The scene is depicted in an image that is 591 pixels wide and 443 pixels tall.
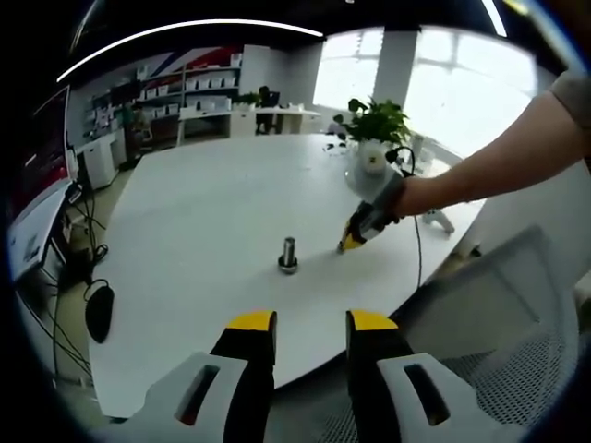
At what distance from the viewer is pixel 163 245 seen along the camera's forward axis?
33.8 cm

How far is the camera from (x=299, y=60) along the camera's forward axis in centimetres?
375.6

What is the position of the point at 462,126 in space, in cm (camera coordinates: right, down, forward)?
(198.5, -127.8, 171.0)

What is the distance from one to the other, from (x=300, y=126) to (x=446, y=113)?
7.909 feet

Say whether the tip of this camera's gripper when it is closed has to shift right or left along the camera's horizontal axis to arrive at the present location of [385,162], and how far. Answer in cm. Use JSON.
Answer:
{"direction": "right", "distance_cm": 10.7}

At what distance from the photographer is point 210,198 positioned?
498mm

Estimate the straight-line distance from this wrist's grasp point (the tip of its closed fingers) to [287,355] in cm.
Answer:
16.6

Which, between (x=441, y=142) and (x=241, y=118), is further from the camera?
(x=241, y=118)

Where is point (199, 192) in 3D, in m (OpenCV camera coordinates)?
(-0.332, -0.100, 0.519)

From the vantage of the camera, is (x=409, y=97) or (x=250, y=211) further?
(x=409, y=97)

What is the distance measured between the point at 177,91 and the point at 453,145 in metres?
5.854

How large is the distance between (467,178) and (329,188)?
0.454 metres

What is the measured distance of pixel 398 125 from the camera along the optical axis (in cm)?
87.8

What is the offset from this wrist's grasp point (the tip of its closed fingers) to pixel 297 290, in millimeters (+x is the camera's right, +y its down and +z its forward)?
(-16, 59, 194)

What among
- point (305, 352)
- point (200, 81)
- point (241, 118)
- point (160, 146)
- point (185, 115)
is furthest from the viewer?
point (200, 81)

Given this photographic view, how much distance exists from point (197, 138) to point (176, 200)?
4183 millimetres

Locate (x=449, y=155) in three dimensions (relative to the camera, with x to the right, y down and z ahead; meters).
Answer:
(1.839, -0.917, 1.966)

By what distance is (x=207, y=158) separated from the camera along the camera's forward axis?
2.459ft

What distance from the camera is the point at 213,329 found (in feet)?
0.772

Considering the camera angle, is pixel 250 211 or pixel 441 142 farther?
pixel 441 142

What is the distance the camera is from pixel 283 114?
10.770 feet

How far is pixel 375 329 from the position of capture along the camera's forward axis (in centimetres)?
8.4

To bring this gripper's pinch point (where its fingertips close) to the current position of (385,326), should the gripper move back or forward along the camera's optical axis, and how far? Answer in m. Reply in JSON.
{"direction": "back", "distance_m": 0.040}

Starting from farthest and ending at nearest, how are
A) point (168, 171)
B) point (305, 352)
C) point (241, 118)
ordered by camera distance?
point (241, 118) → point (168, 171) → point (305, 352)

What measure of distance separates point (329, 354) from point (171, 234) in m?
0.401

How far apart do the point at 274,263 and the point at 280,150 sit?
2.313 feet

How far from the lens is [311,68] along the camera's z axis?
3590mm
